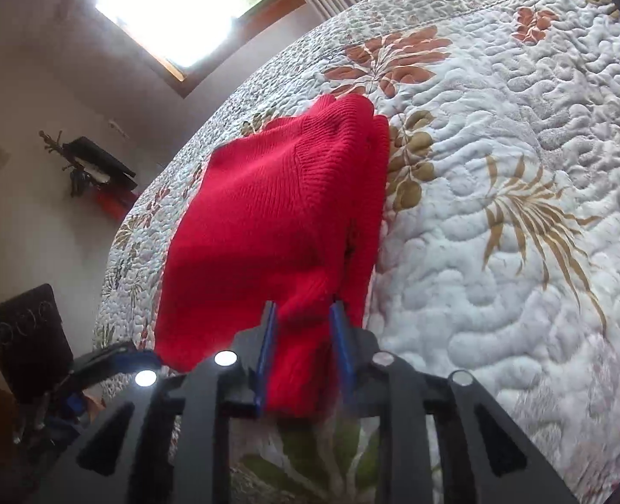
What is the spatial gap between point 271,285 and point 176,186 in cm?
48.9

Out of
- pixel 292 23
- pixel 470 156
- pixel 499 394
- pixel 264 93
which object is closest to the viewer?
pixel 499 394

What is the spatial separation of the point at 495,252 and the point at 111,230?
281.7 cm

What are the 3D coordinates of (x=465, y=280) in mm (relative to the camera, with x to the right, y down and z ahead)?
(77, 14, 114)

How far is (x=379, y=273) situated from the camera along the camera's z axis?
0.149m

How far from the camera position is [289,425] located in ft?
0.452

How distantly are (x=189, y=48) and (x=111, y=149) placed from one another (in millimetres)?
1334

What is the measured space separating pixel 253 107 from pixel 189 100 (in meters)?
2.184

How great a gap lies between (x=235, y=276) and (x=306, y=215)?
73 millimetres

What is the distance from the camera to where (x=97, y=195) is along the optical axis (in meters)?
1.794

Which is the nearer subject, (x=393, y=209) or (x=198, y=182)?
(x=393, y=209)

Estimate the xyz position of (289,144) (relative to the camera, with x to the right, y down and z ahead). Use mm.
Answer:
(-18, -96, 221)

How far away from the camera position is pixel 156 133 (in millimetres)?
2252

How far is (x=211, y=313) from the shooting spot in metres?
0.198

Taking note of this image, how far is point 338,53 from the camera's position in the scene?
0.284 meters

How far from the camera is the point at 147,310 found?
38.1 centimetres

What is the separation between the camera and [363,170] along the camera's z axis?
0.171 meters

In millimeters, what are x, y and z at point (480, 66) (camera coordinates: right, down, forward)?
(157, -166, 156)

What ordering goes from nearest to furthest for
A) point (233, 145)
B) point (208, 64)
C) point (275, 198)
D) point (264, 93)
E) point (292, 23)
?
point (275, 198)
point (233, 145)
point (264, 93)
point (292, 23)
point (208, 64)

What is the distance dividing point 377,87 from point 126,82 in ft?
9.044

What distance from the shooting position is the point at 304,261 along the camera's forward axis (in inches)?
6.26

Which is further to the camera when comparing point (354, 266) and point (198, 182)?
point (198, 182)

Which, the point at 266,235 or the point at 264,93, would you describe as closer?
the point at 266,235
